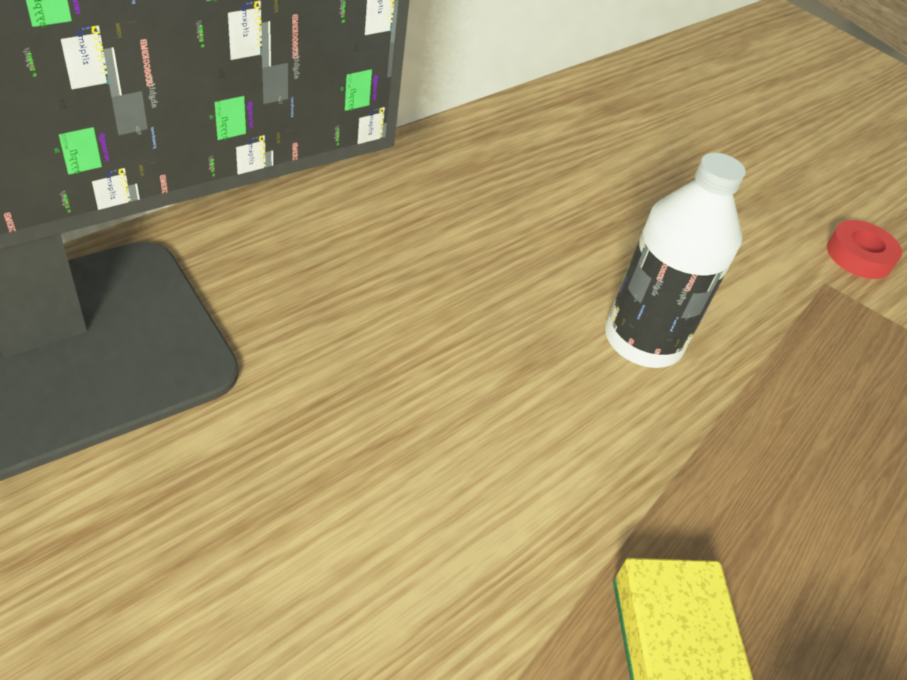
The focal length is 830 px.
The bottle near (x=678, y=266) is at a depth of 58.3 cm.
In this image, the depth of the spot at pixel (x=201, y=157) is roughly 53.1 cm.
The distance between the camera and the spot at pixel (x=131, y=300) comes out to 61.5 cm.
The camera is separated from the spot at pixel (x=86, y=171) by 49.2 cm.
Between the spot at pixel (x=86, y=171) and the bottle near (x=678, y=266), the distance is 38.9 cm.
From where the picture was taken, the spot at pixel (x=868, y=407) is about 66.1 cm away.
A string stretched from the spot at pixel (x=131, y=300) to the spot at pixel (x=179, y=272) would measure 4.4 cm.
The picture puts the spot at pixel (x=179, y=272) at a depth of 64.1 cm.
